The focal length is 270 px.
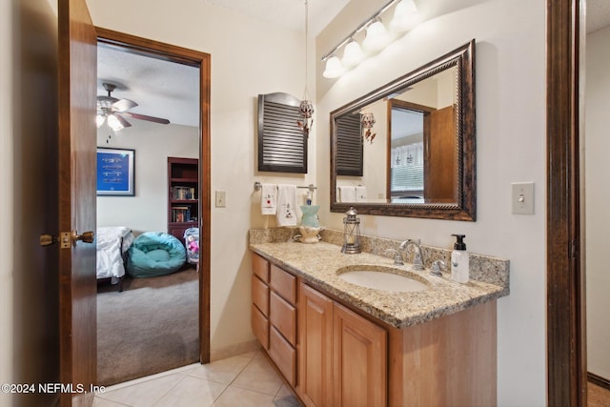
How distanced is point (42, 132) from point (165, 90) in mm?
2300

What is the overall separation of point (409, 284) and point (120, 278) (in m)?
3.37

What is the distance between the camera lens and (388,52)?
151cm

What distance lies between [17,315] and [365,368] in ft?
4.22

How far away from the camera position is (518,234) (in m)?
0.96

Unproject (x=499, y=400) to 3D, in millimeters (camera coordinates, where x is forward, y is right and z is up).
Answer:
(1006, 737, -746)

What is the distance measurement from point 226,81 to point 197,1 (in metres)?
0.55

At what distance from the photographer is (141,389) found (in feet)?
5.22

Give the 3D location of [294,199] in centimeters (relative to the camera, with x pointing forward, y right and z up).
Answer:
(205, -8, 3)

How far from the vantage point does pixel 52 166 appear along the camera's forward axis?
135cm

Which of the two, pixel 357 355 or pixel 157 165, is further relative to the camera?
pixel 157 165

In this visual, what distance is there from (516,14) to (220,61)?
1.69m

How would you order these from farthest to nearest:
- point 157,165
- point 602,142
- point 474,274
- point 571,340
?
point 157,165 > point 602,142 > point 474,274 > point 571,340

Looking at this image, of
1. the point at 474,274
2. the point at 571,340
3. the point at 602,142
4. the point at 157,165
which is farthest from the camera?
the point at 157,165

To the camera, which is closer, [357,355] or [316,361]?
[357,355]

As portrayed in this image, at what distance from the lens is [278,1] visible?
182 cm

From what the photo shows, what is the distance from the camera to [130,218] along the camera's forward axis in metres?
4.46

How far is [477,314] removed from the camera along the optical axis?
954mm

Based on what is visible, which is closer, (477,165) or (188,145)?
(477,165)

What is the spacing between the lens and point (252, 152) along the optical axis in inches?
78.8

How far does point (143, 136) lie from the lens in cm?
457

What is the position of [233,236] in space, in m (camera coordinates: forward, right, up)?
(1.94, -0.52, -0.24)

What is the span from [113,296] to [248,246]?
2135 millimetres
